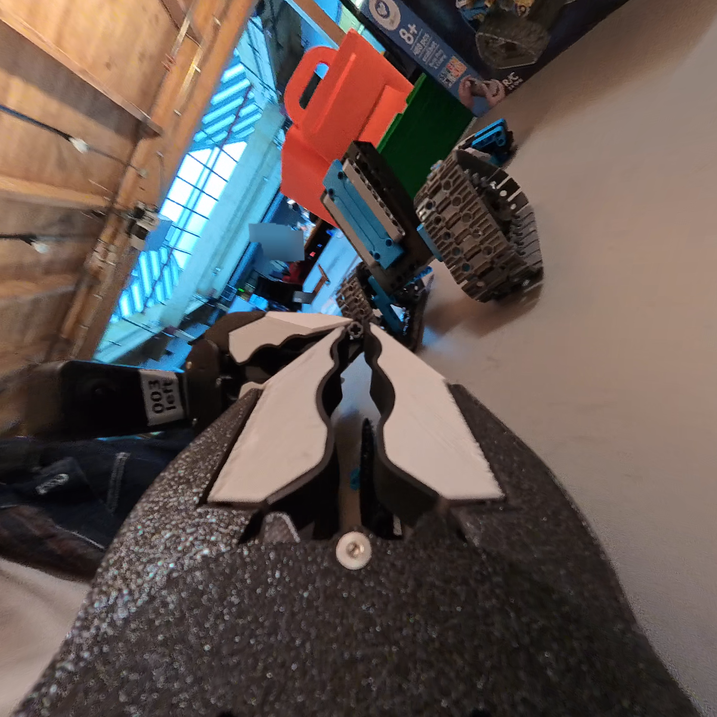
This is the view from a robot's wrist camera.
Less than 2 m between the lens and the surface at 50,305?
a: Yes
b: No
b
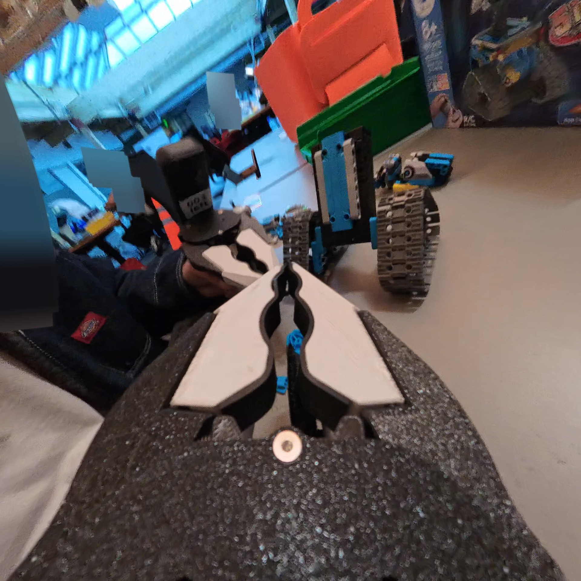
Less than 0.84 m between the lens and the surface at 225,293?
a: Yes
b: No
a
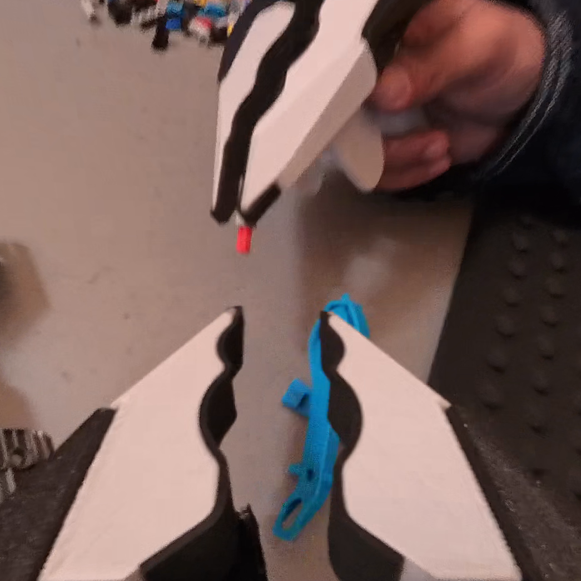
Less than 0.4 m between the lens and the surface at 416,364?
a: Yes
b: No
a
